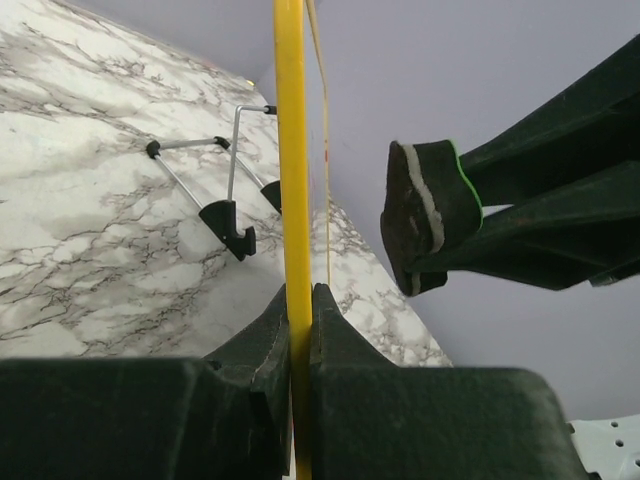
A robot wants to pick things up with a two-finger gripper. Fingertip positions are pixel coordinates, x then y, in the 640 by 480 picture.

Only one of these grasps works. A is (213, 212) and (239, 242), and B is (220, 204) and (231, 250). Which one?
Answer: B

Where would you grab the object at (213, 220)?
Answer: [[199, 203], [256, 260]]

